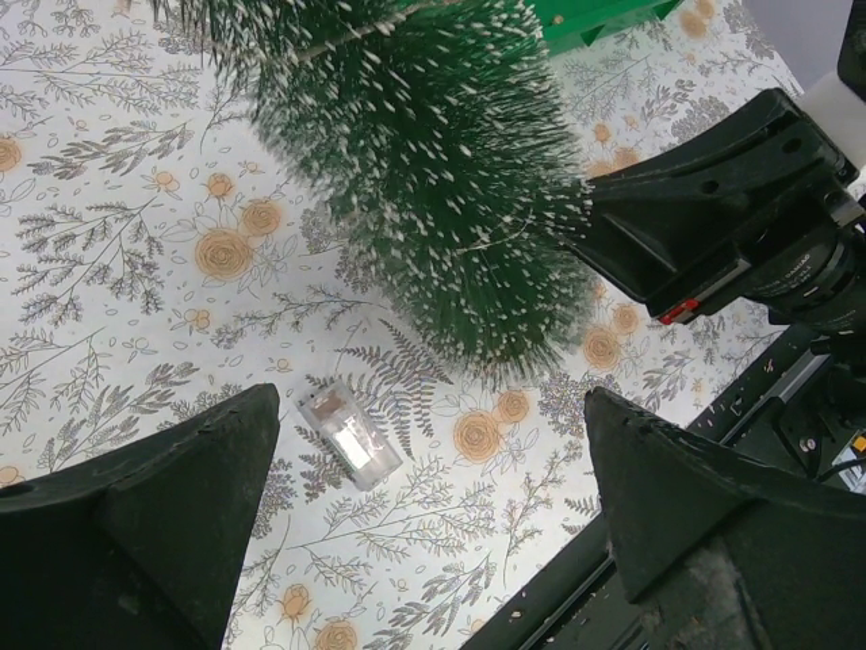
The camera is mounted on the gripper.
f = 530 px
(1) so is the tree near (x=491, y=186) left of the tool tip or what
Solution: no
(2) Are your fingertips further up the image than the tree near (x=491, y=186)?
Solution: no
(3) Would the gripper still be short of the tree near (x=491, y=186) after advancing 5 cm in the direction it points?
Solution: yes
